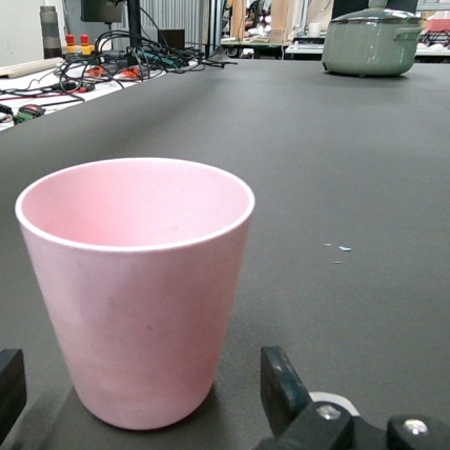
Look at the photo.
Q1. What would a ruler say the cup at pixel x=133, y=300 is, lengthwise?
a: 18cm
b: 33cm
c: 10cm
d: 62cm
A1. c

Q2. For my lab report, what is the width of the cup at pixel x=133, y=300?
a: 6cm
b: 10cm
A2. a

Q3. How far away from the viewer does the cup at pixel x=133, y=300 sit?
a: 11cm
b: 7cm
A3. a

